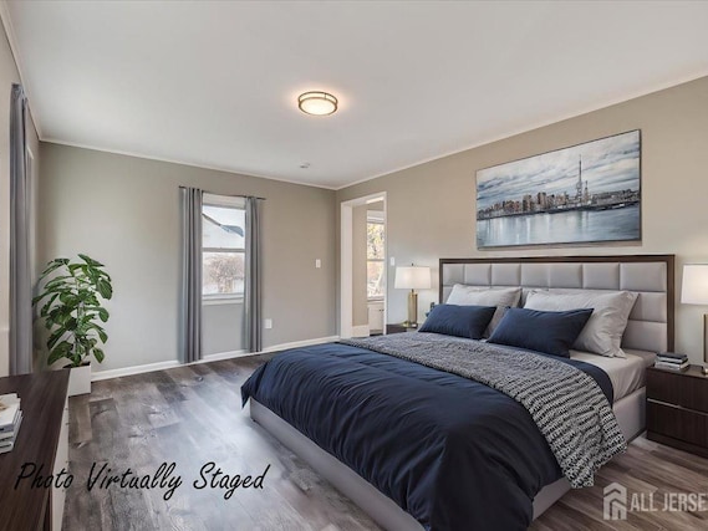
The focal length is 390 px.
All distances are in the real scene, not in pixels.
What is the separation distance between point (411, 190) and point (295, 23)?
307 cm

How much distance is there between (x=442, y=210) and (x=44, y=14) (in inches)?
145

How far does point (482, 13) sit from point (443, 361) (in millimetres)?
2005

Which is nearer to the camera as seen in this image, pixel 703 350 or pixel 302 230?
pixel 703 350

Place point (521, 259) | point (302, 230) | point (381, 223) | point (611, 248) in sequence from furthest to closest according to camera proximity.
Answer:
point (381, 223) → point (302, 230) → point (521, 259) → point (611, 248)

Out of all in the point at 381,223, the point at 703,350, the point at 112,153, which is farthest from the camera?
the point at 381,223

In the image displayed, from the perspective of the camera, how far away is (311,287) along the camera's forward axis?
6.12 meters

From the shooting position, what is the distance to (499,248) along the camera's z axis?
3.97 m

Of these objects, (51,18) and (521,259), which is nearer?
(51,18)

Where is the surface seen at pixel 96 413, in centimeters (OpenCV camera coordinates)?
(-215, 124, 337)

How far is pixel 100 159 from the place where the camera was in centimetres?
445

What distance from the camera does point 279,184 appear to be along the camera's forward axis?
5.78 meters

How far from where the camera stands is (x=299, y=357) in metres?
2.83

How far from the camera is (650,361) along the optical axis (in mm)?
2762

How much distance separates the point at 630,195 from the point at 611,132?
550 millimetres

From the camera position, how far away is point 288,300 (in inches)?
231

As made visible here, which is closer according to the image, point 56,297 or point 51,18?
point 51,18

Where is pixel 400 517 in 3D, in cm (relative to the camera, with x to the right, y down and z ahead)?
(21, 113, 175)

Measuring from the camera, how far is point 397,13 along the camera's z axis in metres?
2.05

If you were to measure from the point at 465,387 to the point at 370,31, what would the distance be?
203cm

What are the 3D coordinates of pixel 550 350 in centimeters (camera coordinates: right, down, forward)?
(139, 60, 271)

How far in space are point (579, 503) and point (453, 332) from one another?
164 centimetres

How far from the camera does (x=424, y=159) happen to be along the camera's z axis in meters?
4.77
